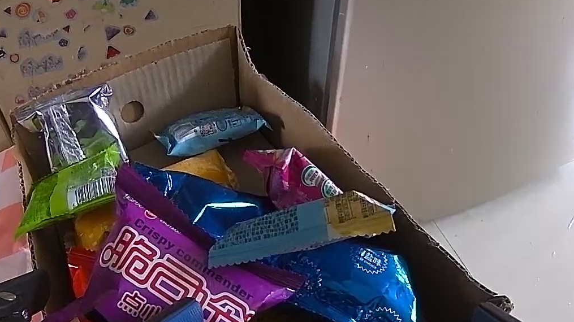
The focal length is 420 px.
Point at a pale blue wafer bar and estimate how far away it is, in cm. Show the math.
Pixel: (305, 230)
Endpoints: (212, 245), (391, 208)
Size in the image = sqrt((391 - 212)**2 + (245 - 208)**2) = 183 px
Real size ~ 7.0 cm
Distance = focal length * real size / size in the image = 420 * 7.0 / 183 = 16.1 cm
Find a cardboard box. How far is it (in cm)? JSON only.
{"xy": [180, 52], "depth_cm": 29.2}
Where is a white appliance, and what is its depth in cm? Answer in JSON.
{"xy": [463, 47], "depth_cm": 38.9}
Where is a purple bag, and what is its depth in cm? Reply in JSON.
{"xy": [180, 273], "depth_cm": 15.0}
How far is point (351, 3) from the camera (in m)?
0.311
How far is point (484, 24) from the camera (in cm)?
37.3
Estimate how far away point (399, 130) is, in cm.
45.4
